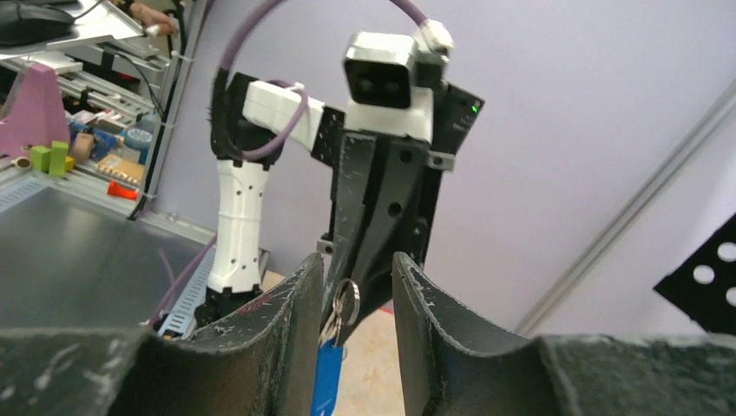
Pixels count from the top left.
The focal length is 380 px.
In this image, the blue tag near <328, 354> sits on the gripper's left.
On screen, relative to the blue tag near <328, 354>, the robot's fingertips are higher.
